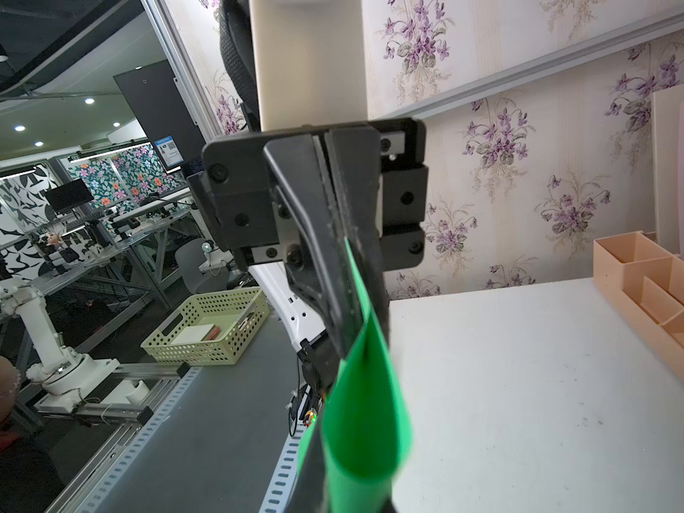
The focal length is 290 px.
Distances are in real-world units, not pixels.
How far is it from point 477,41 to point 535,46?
9.3 cm

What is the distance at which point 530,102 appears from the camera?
0.531m

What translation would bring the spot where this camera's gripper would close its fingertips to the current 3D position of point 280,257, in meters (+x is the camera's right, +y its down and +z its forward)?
(-0.030, -0.049, 0.053)

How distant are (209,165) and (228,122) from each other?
2.067 feet

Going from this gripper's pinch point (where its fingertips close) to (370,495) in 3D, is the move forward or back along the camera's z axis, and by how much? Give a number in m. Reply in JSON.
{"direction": "back", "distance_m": 0.034}

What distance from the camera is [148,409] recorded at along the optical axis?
2.099 feet

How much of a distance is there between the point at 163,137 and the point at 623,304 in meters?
1.051

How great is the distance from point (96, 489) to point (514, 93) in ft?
3.370

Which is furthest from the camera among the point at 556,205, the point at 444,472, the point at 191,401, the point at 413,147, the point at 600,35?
the point at 191,401

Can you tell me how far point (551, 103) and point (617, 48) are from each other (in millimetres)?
98

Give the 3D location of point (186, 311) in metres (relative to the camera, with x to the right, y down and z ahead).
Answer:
(-0.493, 0.162, 0.894)

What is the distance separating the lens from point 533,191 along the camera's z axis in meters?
0.597

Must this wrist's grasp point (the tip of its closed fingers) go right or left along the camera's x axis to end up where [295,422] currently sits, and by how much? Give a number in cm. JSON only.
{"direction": "left", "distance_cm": 8.1}

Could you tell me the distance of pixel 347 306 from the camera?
81mm

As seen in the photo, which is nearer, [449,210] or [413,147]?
[413,147]

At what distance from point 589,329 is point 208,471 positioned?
0.680m

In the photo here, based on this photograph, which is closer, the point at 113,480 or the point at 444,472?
the point at 444,472

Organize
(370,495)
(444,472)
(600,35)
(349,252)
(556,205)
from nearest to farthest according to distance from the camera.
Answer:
(370,495) < (349,252) < (444,472) < (600,35) < (556,205)

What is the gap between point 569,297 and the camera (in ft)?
1.855

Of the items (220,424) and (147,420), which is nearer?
(220,424)

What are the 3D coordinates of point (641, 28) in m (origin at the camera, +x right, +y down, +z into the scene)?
(0.445, -0.317, 0.440)

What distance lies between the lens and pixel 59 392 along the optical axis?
0.733m

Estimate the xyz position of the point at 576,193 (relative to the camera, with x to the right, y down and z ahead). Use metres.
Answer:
(0.462, -0.116, 0.582)

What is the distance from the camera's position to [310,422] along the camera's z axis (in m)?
0.487

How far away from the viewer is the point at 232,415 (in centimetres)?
56.8

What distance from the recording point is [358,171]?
0.098m

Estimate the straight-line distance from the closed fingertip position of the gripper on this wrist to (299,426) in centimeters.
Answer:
46.9
